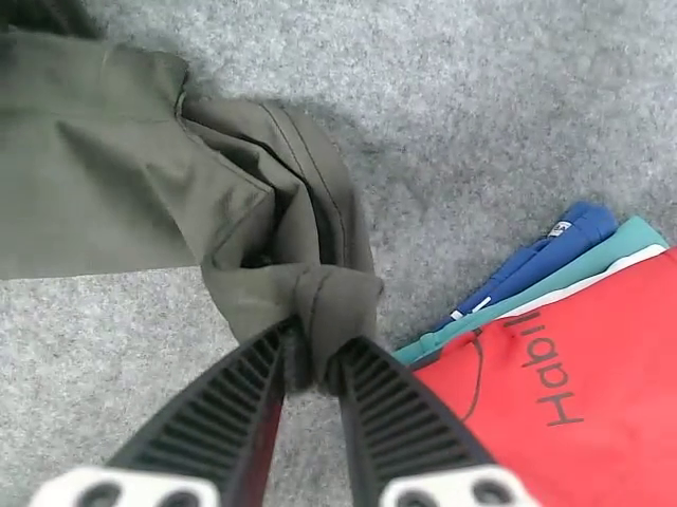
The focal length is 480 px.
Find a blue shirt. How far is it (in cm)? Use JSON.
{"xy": [550, 259], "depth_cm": 25.7}
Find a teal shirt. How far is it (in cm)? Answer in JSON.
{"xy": [624, 238], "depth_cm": 25.3}
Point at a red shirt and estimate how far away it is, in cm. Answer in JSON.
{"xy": [592, 424], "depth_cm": 22.3}
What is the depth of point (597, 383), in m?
0.222
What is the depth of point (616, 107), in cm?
27.0
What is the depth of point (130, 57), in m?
0.226
